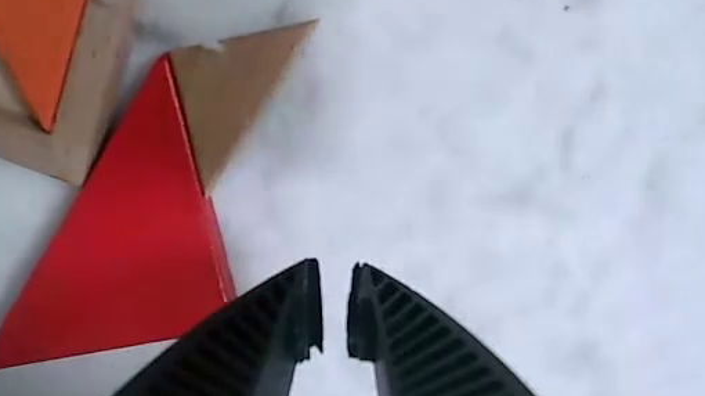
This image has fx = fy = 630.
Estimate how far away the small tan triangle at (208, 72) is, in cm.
14.1
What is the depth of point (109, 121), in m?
0.15
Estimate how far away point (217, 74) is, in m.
0.14
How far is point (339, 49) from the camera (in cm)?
14.7
